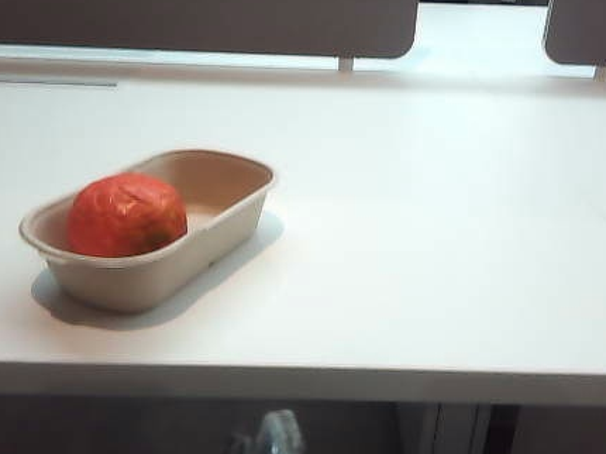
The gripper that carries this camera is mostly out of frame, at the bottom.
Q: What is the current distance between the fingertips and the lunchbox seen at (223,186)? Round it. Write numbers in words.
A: Forty-four centimetres
